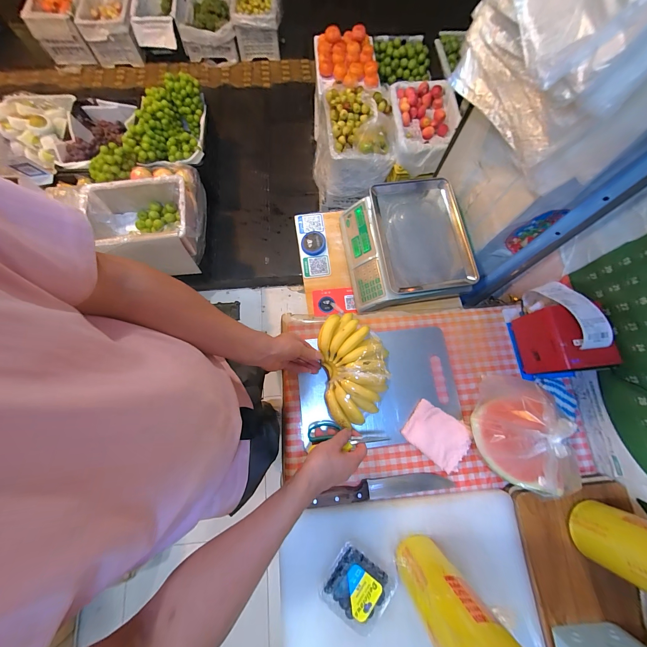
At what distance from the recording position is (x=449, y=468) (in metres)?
0.551

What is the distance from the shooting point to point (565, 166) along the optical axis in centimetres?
42.1

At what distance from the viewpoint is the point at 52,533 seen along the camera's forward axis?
0.601ft

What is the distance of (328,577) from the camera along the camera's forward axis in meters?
0.465

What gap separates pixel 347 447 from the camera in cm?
48.3

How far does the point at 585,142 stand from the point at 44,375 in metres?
0.673

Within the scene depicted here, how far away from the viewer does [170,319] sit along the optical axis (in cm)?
37.8

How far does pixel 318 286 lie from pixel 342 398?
413 millimetres

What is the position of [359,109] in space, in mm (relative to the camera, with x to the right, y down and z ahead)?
(156, -919, 1176)

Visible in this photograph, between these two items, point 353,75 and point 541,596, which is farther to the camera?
point 353,75

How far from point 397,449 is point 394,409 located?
0.265 ft

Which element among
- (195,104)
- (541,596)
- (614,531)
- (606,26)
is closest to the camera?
(606,26)

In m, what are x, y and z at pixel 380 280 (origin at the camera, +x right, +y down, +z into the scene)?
(0.158, -0.118, 0.758)

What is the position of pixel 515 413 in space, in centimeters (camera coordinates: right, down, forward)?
(34.1, 15.9, 48.6)

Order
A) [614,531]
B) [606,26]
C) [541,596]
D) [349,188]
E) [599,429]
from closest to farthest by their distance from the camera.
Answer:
[606,26] → [614,531] → [541,596] → [599,429] → [349,188]

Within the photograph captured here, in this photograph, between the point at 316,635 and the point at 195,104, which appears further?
the point at 195,104

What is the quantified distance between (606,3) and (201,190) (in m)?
1.457

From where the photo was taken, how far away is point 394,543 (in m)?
0.484

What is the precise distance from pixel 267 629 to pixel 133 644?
4.456 feet

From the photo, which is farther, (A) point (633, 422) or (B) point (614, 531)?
(A) point (633, 422)

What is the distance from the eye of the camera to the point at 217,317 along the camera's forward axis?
0.423m

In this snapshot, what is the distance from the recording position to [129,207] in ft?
4.014

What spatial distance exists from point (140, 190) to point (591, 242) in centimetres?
153.5
